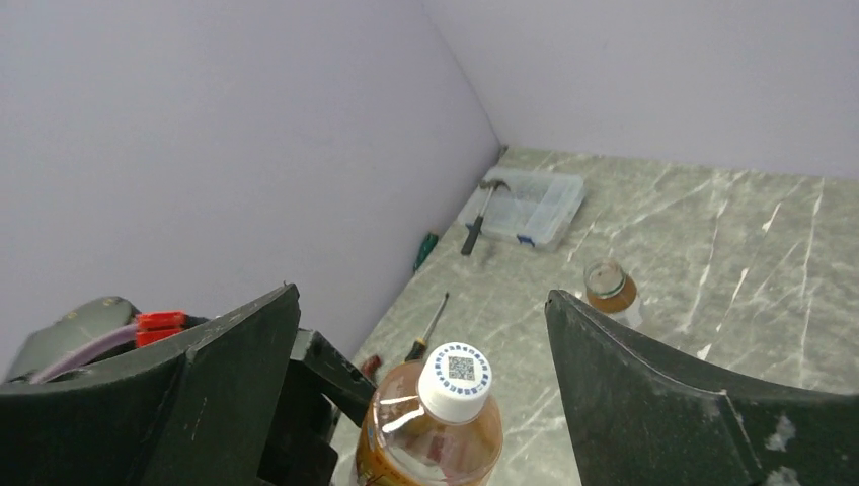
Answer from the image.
<question>From the viewpoint of someone looking back toward the camera, is the bottle at pixel (613, 291) on their left or right?</question>
<answer>left</answer>
<question>From the camera's perspective, if the gripper moves sideways to knock the bottle at pixel (613, 291) aside, is the gripper side closest to the bottle at pixel (613, 291) its right or left?</question>
<answer>right</answer>
